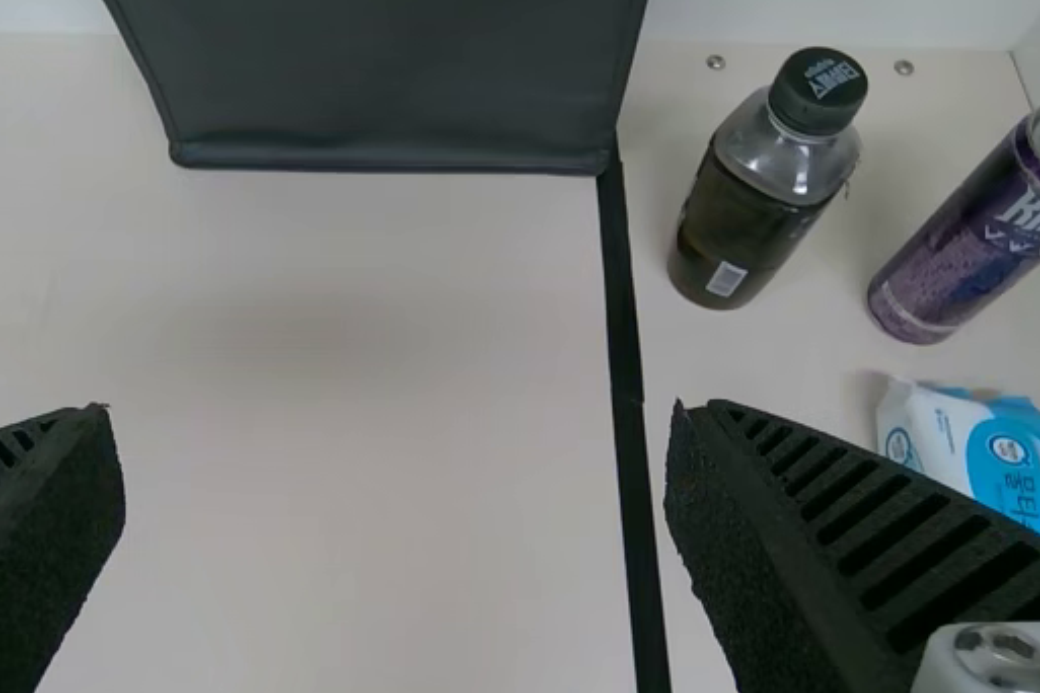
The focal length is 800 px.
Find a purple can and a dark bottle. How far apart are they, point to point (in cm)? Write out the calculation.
Purple can: at (998, 223), depth ≈ 39.7 cm
Dark bottle: at (765, 183), depth ≈ 40.2 cm
Offset across the image ≈ 11.9 cm
Depth offset = 40.2 − 39.7 = 0.5 cm
Total distance = √(offset across the image² + depth offset²) = √(11.9² + 0.5²) = 11.9 cm
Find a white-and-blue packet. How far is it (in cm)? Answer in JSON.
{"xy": [982, 460], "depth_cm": 42.1}
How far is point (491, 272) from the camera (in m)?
0.516
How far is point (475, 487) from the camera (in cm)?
45.4
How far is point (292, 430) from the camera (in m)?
0.466
